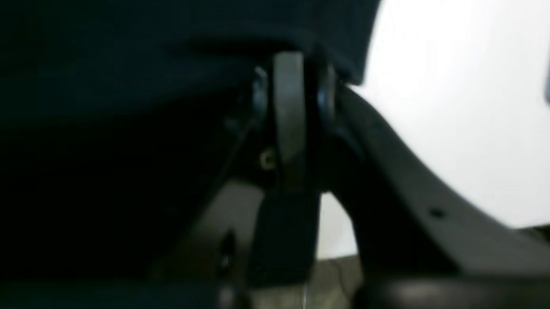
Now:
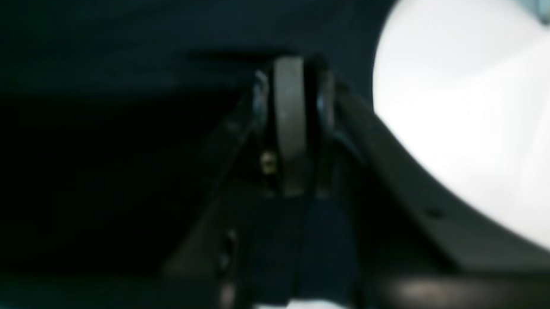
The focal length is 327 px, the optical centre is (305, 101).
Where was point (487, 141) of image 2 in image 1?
out of view
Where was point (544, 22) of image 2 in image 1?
out of view
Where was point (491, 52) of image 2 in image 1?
out of view
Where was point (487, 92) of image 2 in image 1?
out of view
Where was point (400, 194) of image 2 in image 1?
on the gripper
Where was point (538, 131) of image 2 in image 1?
out of view
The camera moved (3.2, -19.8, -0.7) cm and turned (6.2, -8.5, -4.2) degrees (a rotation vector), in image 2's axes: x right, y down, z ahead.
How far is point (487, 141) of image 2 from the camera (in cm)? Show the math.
Match in image 1: out of view, so can't triangulate
Depth by eye ~ 21.3 cm
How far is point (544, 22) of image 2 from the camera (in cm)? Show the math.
Match in image 1: out of view, so can't triangulate
Depth by eye ~ 22.5 cm
